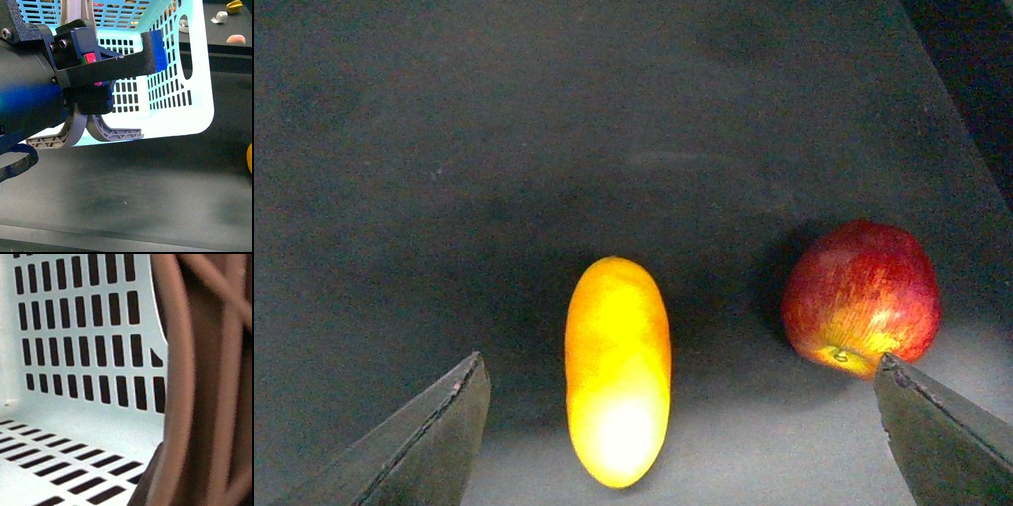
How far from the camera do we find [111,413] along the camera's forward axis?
30.8cm

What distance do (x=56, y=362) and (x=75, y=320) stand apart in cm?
3.6

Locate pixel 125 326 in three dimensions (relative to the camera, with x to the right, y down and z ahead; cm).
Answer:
(0.0, -3.4, 29.1)

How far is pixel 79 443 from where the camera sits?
0.296 m

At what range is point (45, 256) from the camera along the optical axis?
315 mm

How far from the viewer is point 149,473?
83mm

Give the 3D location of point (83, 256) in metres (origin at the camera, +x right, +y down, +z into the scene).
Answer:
(-0.028, -0.080, 0.296)

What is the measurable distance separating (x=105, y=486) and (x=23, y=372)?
5.44 inches

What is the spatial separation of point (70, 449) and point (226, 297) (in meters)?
0.232

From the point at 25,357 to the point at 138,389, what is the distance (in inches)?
3.89

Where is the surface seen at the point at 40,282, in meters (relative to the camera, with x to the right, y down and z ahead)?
(-0.060, -0.069, 0.323)

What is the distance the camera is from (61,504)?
23.5 centimetres

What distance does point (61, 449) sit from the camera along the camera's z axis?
287 millimetres

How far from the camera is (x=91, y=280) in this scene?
0.299 metres

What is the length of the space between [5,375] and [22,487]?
0.119 metres

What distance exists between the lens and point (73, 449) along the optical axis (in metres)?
0.286

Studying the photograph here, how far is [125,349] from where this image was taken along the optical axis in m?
0.293
